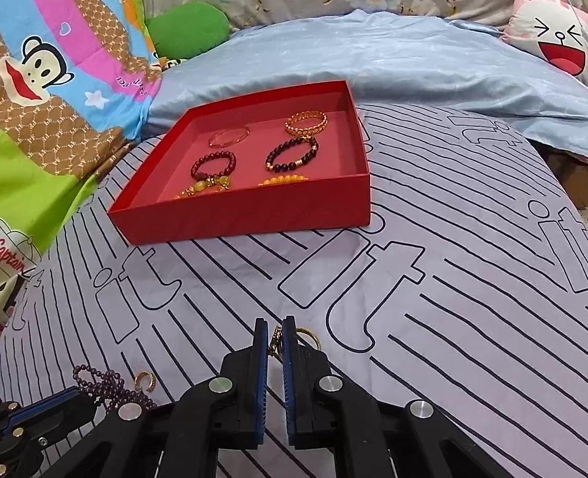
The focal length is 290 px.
**Question:** Less than 0.3m between the lens and the bed sheet at pixel x=462, y=316?
**Answer:** yes

**Question:** Could you estimate how far the red box at pixel x=255, y=217 is from the camera?
**Answer:** 0.232m

**Question:** Need depth of the spot at pixel x=358, y=441 from the camera.
**Answer:** 0.054m

**Question:** Could you estimate how far the spot at pixel x=110, y=363 is from the camera?
**Answer:** 0.186m

